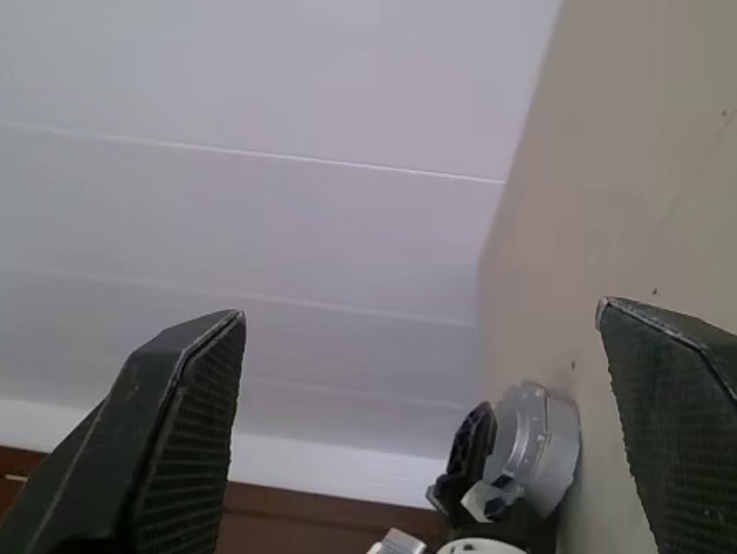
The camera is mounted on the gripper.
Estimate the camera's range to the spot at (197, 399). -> Approximately 7.7 cm.
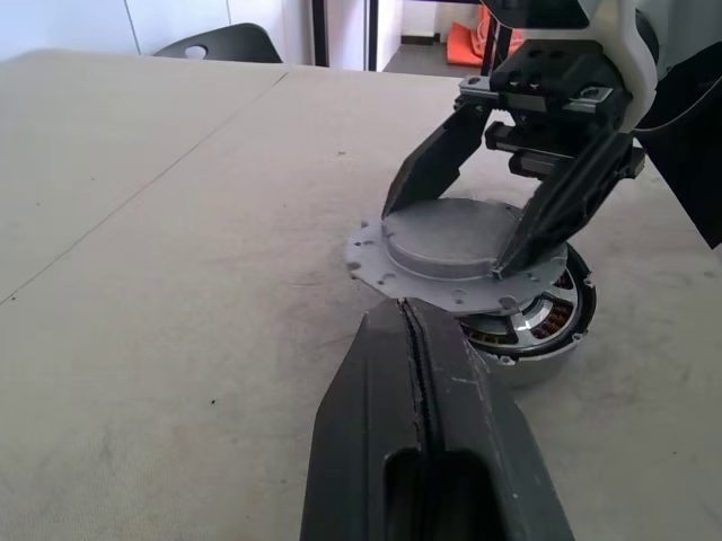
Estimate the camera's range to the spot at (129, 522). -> Approximately 14.1 cm.
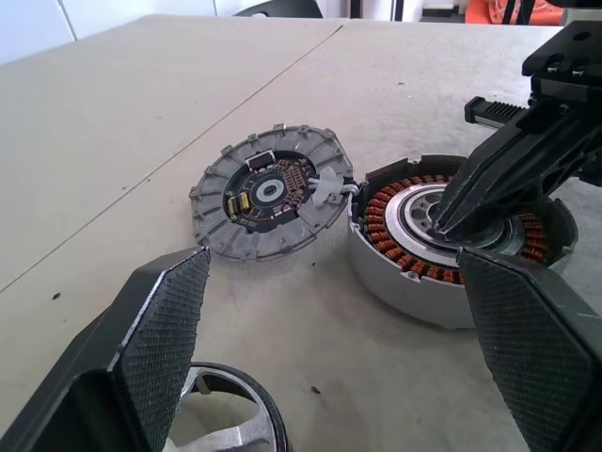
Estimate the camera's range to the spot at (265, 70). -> Approximately 40.6 cm.
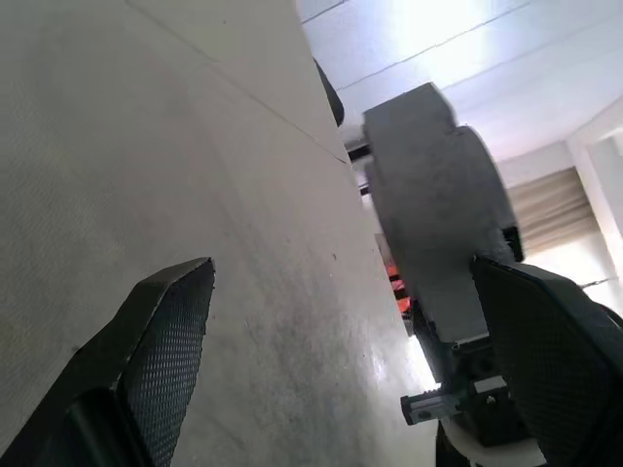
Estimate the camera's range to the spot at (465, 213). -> Approximately 10.9 cm.
